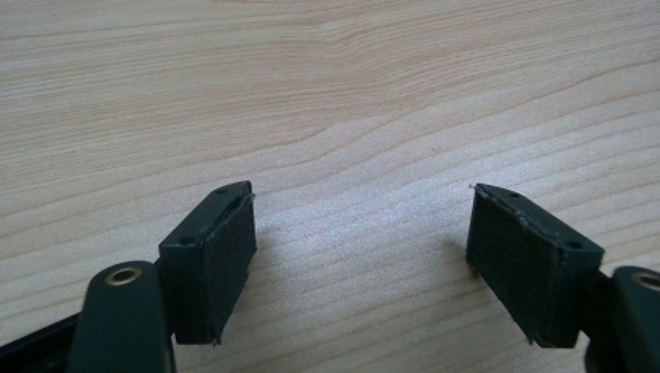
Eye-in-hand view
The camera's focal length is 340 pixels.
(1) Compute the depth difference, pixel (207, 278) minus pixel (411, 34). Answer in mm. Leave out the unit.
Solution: -92
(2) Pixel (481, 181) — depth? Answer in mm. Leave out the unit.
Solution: 118
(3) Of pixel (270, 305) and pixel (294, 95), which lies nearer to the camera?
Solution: pixel (270, 305)
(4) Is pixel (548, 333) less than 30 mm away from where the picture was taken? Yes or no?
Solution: no
